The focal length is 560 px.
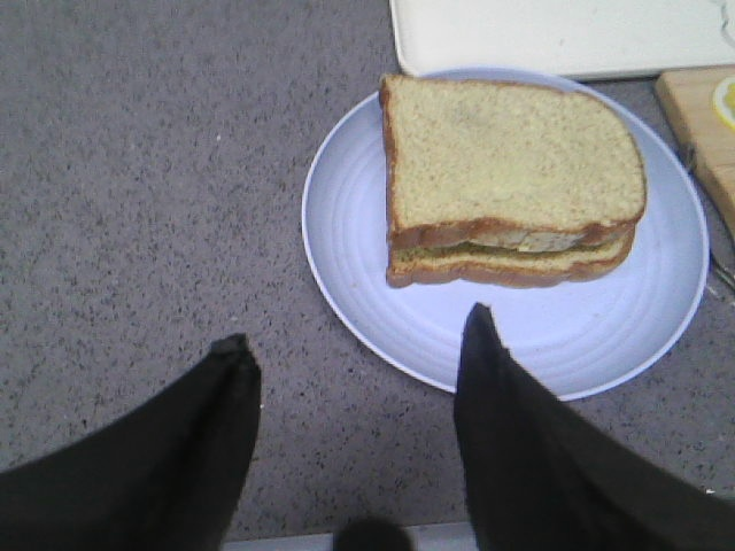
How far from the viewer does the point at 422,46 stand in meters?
0.42

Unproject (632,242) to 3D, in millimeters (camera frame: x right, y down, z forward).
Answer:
(149, -4, 319)

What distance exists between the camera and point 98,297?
0.33 m

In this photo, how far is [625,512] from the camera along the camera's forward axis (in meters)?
0.06

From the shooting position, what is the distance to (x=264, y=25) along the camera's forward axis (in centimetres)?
44.5

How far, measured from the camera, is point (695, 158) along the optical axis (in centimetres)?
35.5

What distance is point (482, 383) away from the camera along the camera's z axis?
0.11m

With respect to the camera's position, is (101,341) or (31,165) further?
(31,165)

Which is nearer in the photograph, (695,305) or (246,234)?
(695,305)

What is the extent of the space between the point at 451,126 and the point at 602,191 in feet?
0.28

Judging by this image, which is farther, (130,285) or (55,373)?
(130,285)

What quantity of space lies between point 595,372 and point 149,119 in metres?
0.33

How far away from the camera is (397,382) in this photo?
0.990 feet

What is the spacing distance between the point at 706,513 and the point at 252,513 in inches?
9.80

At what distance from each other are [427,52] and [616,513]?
0.40 m

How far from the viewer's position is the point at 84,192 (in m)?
0.37

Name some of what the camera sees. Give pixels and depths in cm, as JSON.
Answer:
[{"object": "blue plate", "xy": [356, 253], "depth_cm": 33.2}]

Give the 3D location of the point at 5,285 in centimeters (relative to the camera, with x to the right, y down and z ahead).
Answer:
(-21.6, 2.1, 33.8)
